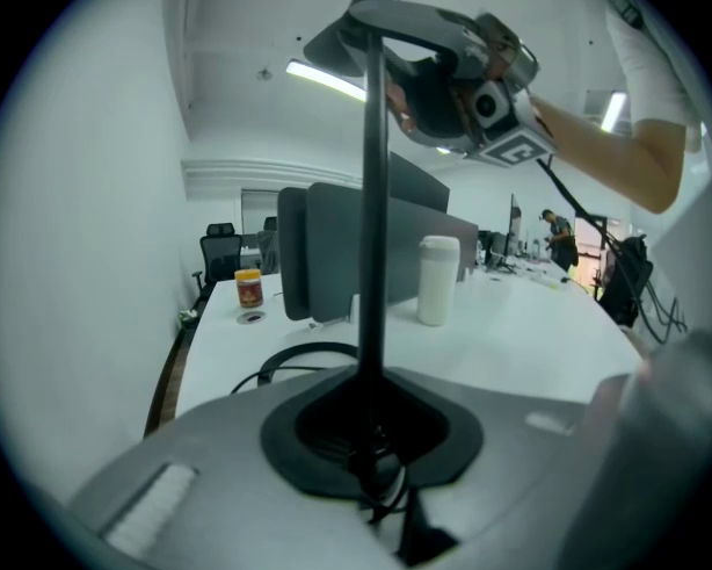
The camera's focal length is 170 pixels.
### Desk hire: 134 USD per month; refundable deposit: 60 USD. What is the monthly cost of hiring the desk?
The desk costs 134 USD per month to hire.

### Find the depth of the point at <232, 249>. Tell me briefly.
Roughly 2086mm.

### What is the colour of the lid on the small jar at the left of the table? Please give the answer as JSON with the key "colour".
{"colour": "orange"}

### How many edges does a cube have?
A cube has twelve edges.

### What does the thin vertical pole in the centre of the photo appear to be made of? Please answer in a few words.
Dark-coloured metal

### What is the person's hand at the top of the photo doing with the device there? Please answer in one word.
Holding

